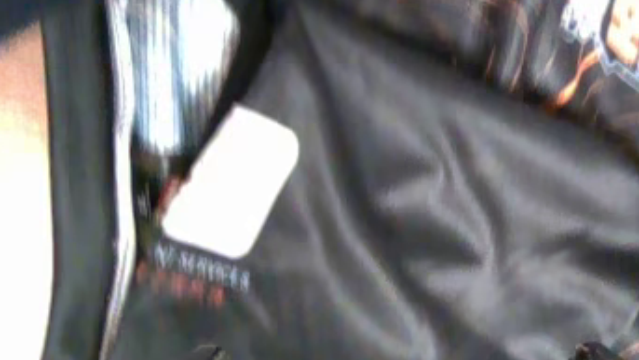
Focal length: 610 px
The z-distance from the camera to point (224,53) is 17.9 cm.
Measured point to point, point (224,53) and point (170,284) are 6.9 cm apart.
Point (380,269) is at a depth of 20.5 cm.
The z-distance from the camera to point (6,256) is 17.6 cm.
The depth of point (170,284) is 18.6 cm.
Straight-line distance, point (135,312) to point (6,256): 3.7 cm.
